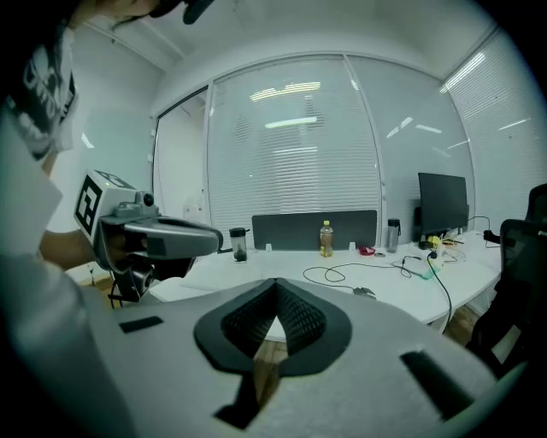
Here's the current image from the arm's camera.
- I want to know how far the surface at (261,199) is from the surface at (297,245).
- around 0.389 meters
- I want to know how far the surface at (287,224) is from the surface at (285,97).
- around 0.937 meters
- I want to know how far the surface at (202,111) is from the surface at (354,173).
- around 3.246 meters
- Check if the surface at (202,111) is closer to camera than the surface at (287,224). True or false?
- false
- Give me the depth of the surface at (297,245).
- around 0.811 meters
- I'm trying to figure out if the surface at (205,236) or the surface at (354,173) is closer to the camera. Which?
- the surface at (205,236)
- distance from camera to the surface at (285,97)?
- around 0.766 meters
